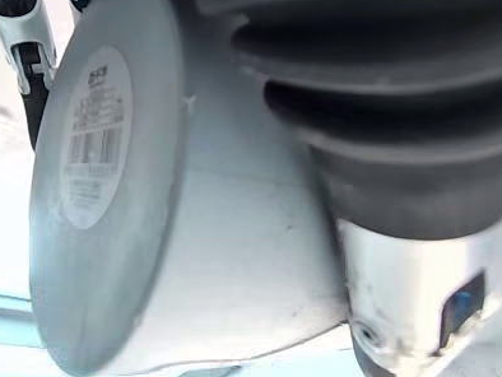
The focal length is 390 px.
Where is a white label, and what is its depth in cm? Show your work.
Location: (101, 105)
Edges: (82, 227), (110, 47)
Span in the image = √((110 - 82)² + (227 - 47)²) = 182 px
True span ≈ 4.1 cm
Distance = focal length × true span / span in the image = 390 × 4.1 / 182 = 8.8 cm
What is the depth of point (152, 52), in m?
0.074
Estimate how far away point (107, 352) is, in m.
0.072
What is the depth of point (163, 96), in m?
0.070
